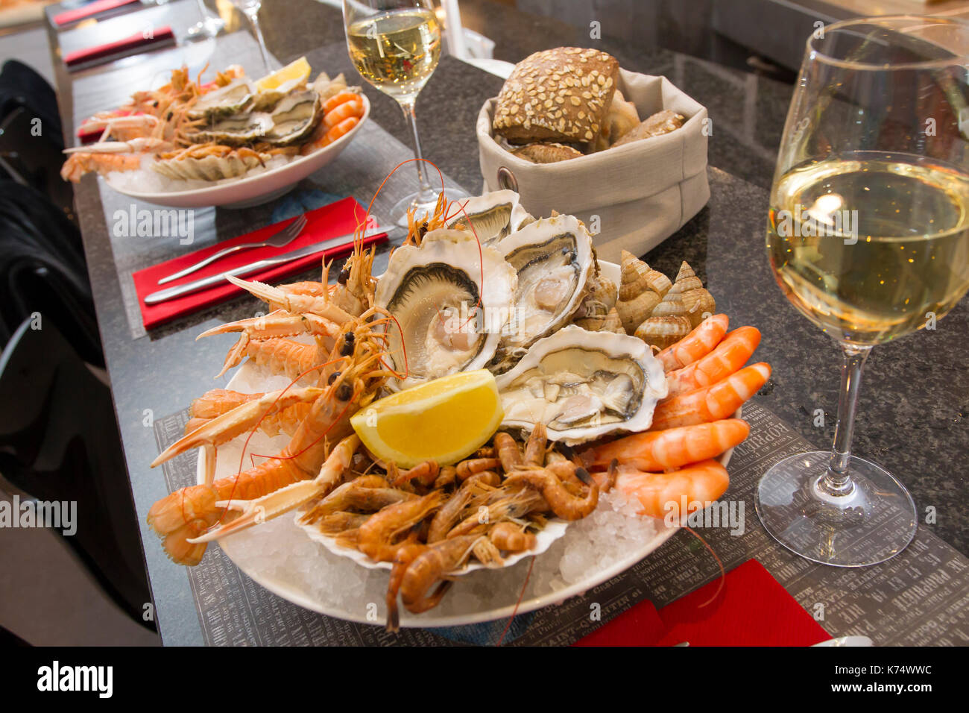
> Relative to the seafood platter at (464,423), how far back does the beige fabric bread basket at (616,174) sit? Use centimeters.
About 19.8 cm.
> How much distance separates the camera from pixel (421,283)? Use centimeters.
About 62.1 cm.
> In this image, which is closer: the white bowl plate at (469,594) or the knife at (259,265)?
The white bowl plate.
> Estimate how far from the lens the oyster on half shell at (582,385) is. Use centimeters.
About 56.0 cm.
> Looking at this photo, would you say pixel (283,539) is nearer to the camera than pixel (941,80)? Write 1 for yes and 0 for no.
0
> What's the depth to pixel (600,78)? Use centimeters.
About 77.1 cm.
